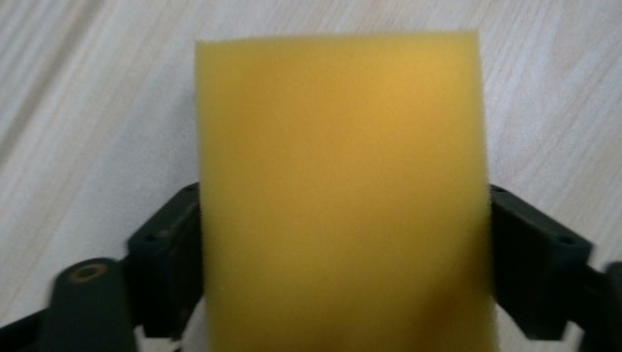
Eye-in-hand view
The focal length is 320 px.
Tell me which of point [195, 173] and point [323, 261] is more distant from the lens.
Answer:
Point [195, 173].
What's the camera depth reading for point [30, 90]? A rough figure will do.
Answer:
About 10 centimetres.
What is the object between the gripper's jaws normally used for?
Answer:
It is normally used for wiping and cleaning surfaces or dishes.
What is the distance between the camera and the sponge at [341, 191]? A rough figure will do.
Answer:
About 7 centimetres.
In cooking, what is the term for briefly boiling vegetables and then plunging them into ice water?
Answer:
Blanching
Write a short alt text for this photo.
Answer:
Close-up of a yellow sponge between black gripper jaws over a light wood-grain surface.
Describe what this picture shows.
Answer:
A yellow rectangular sponge sits between the black jaws of a gripper above a pale wood-grain surface.
